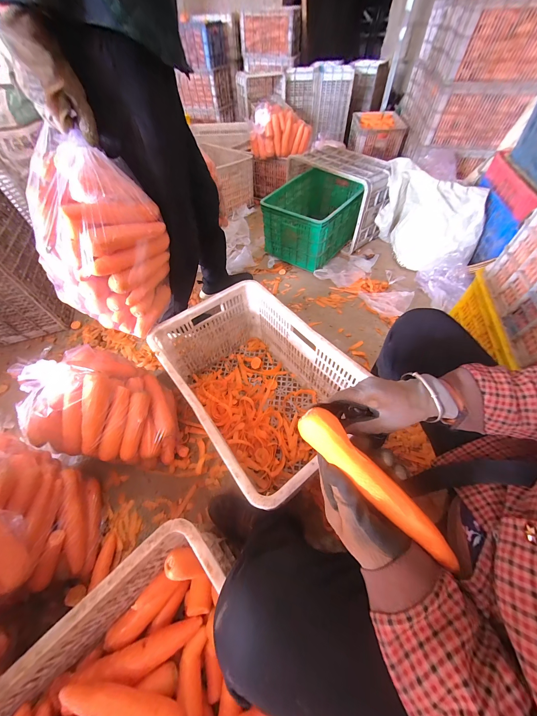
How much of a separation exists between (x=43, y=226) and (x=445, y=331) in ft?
2.56

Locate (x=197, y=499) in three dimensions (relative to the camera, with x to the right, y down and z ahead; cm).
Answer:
(-19.4, 38.3, 66.9)

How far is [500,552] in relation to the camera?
0.766 feet

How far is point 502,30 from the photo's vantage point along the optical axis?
1080mm

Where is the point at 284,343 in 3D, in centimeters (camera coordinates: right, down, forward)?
(5.1, -4.8, 79.3)

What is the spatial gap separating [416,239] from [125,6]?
3.839ft

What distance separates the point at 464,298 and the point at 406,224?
55.7 centimetres

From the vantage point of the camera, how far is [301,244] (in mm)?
1125

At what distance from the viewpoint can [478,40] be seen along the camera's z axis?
112.7cm

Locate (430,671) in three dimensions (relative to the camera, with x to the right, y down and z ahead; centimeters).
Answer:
(13.6, 26.4, 21.0)

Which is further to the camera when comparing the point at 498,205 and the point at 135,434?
the point at 498,205

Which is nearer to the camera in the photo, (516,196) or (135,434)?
(135,434)

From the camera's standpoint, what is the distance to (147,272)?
0.58 metres

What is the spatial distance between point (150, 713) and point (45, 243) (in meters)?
0.81

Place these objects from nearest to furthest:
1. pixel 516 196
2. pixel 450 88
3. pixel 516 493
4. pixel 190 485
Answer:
pixel 516 493
pixel 190 485
pixel 516 196
pixel 450 88

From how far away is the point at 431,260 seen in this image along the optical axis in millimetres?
1123

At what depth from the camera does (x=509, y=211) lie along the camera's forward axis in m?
0.93

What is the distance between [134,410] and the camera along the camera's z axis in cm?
63.0

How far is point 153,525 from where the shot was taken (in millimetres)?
635

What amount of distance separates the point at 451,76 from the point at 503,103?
1.020 ft

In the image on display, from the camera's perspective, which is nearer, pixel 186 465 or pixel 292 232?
pixel 186 465

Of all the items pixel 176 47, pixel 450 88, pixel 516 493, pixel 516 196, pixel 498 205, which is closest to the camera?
pixel 516 493

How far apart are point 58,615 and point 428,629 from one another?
0.80m
